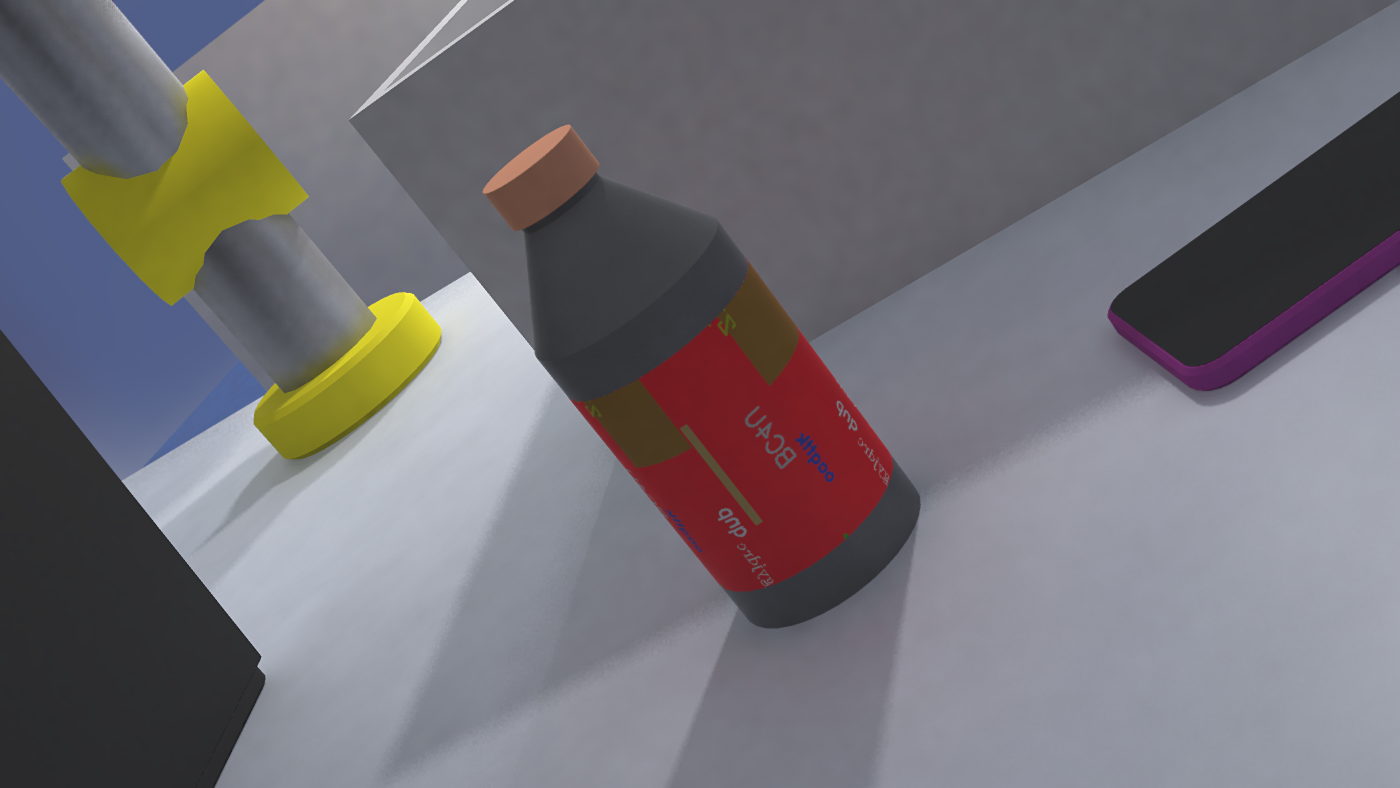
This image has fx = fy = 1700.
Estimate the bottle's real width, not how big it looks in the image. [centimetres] 6.2
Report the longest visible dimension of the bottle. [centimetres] 15.3
